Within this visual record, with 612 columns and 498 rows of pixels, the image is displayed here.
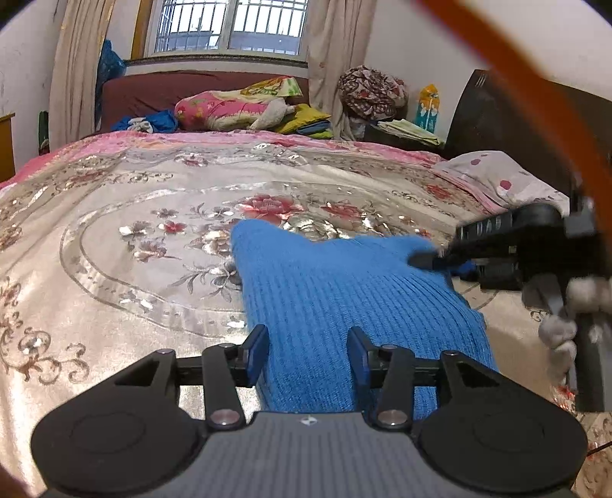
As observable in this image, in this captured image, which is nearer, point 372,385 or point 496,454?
point 496,454

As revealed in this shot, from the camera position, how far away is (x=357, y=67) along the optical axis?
1.613m

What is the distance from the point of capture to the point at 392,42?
166.5cm

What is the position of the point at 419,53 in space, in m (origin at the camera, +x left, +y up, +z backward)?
(-0.798, 1.513, -1.511)

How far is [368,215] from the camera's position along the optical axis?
1.618 ft

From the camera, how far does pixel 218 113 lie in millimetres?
1410

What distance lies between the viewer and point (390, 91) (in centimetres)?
161.9

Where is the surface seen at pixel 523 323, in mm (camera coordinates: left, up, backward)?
(-276, -76, -285)

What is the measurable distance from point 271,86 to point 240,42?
684mm

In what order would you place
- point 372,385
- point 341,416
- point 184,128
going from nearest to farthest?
point 341,416 < point 372,385 < point 184,128

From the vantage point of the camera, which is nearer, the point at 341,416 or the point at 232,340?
the point at 341,416

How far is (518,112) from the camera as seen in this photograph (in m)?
0.945

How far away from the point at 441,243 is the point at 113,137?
1212 mm

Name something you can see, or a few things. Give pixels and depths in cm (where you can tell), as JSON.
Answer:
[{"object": "flowered satin bedspread", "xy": [134, 237], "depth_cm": 30.5}, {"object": "blue ribbed knit garment", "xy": [337, 291]}, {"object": "dark headboard", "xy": [497, 115], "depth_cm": 105.3}, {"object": "spotted pillow", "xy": [501, 176], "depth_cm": 73.8}]

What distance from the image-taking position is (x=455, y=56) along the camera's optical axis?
1269 mm

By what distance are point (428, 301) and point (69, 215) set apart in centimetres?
47.7

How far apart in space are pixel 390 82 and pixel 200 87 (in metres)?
1.311

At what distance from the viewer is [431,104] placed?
5.199 ft
